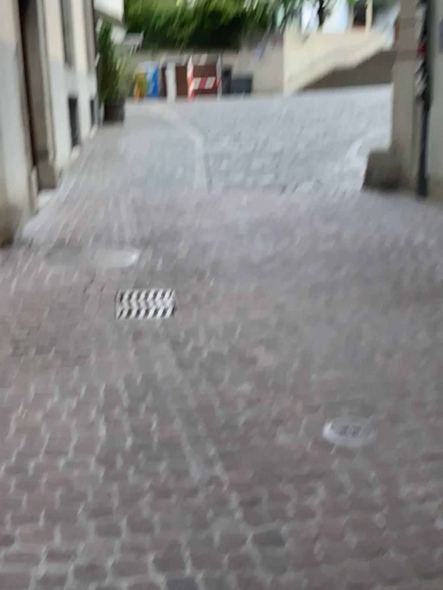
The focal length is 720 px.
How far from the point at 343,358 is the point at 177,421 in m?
1.03

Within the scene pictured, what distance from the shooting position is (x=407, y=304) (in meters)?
4.34

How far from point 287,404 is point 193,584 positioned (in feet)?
3.92

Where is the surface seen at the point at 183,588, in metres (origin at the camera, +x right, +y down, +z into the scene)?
(-0.11, 0.83, 2.07)

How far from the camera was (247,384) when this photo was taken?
3.36 metres

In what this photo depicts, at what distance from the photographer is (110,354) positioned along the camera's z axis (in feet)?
12.2

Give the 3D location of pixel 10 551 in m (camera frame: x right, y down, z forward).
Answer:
(-0.64, 0.78, 2.17)

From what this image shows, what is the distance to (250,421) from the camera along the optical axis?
302 centimetres

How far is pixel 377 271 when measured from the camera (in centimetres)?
498

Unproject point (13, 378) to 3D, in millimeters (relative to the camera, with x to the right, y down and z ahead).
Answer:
(-995, 400, 3403)

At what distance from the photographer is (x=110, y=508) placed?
2.41 m

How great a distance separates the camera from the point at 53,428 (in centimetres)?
293

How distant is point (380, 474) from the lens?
262 cm

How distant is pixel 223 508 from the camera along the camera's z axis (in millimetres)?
2436
